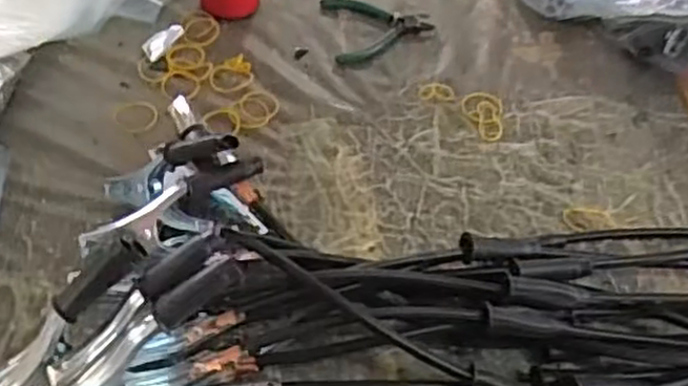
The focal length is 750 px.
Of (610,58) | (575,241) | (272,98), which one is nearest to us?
(575,241)

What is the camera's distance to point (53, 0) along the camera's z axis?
2.466ft

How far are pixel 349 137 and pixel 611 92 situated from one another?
0.907ft

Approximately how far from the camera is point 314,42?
2.548ft

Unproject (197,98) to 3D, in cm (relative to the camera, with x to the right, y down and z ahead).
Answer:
(-14.2, -9.2, 71.6)

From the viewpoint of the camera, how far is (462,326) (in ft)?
1.839

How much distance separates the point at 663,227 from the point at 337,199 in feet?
0.938

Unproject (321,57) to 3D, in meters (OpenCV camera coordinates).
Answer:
(-0.023, -0.140, 0.764)

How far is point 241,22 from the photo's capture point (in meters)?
0.785

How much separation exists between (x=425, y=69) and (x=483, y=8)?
124mm

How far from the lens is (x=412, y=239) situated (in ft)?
2.094

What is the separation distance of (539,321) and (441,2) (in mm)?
411

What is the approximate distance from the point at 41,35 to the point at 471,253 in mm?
471

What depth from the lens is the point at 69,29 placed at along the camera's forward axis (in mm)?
747

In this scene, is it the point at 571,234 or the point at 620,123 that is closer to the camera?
the point at 571,234

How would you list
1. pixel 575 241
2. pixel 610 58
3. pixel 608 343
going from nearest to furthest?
pixel 608 343
pixel 575 241
pixel 610 58

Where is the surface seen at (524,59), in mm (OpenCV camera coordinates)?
(186, -139, 786)

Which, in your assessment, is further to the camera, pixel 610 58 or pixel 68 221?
pixel 610 58

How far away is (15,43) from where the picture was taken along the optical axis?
70.3cm

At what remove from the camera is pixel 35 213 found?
62.6 cm

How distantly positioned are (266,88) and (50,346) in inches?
13.26

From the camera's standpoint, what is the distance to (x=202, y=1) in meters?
0.790

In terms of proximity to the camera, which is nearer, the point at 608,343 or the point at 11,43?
the point at 608,343
